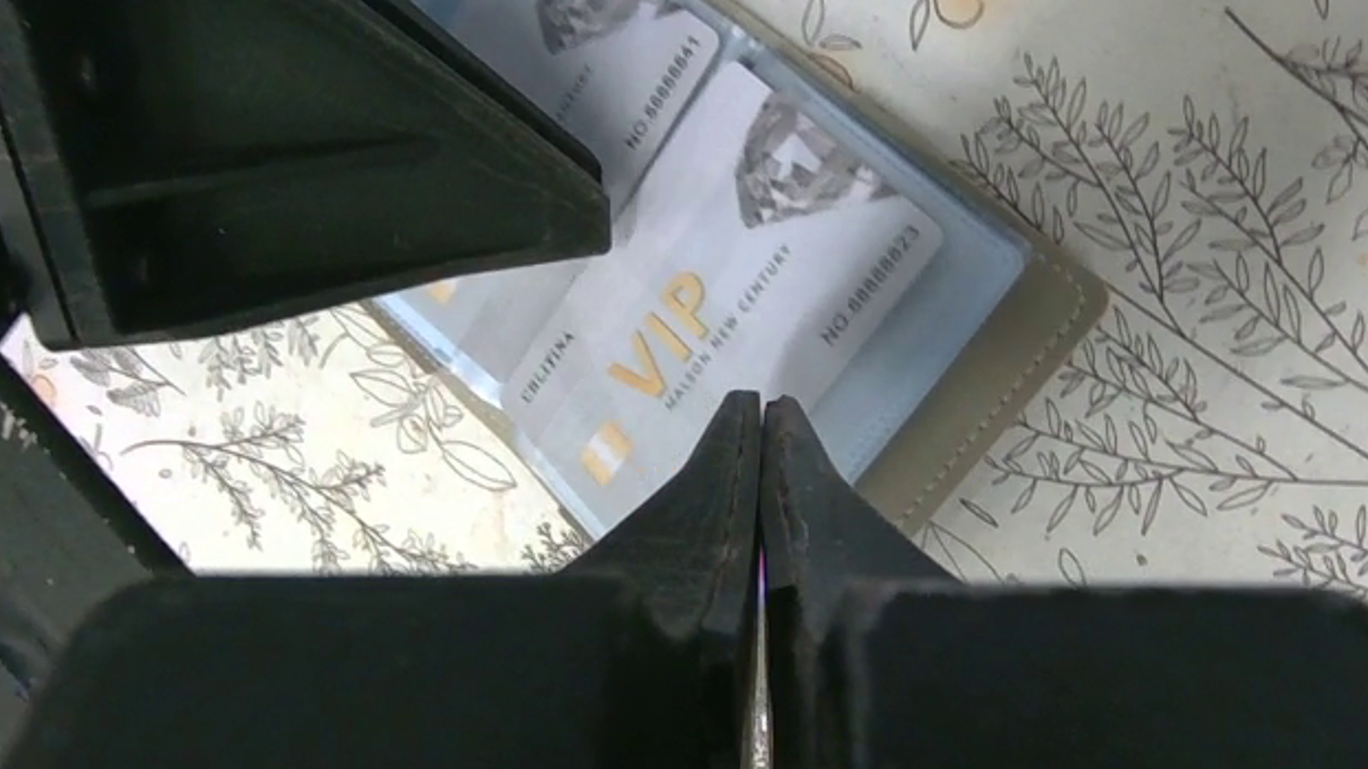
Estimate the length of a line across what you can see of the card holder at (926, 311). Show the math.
Actual size ≈ 10.0 cm
Edges: (501, 435), (806, 55)
Apparent size = sqrt((806 - 501)^2 + (435 - 55)^2) = 487 px
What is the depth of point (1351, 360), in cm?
15.3
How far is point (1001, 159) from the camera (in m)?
0.170
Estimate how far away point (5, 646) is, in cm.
27.1
